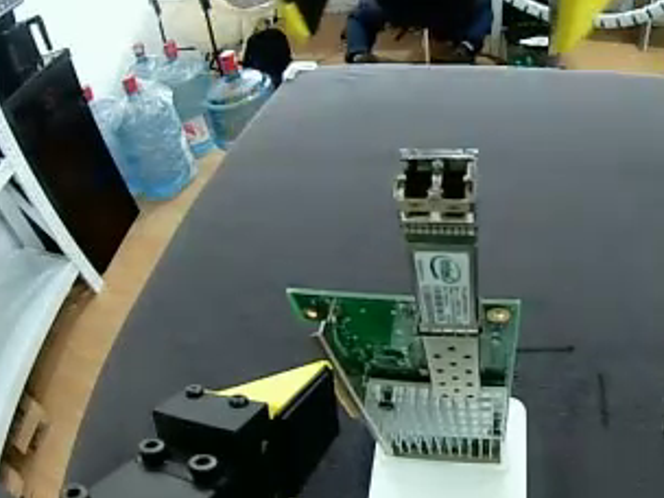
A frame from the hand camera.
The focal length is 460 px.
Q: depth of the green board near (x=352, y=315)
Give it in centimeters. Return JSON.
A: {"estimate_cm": 13.4}
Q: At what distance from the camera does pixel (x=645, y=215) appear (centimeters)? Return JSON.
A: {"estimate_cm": 29.5}
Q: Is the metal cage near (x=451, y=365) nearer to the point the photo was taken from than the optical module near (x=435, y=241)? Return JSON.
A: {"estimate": false}
